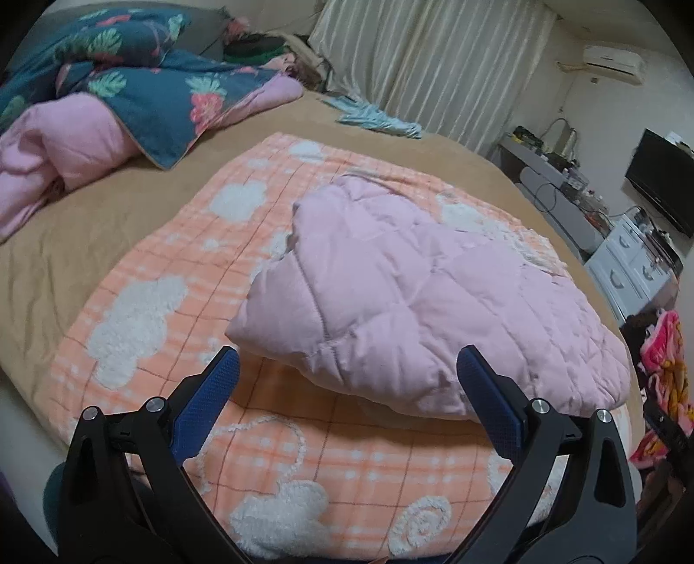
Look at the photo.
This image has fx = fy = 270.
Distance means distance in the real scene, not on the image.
Please give distance of point 174,414 from point 517,279. Answer in a sentence. As the crow flies, point 174,414 to point 517,279 is 35.2 centimetres.
checking depth order, point 517,279 or point 220,337 nearer the camera? Answer in a sentence. Of point 517,279 and point 220,337, the one in front from the camera's view is point 220,337.
Depth of point 470,188 from the viewer? Answer in a sentence. Point 470,188 sits 85.6 centimetres from the camera.
Depth of point 303,401 from the viewer? Answer in a sentence. The distance between the camera and point 303,401 comes out to 21.4 centimetres.
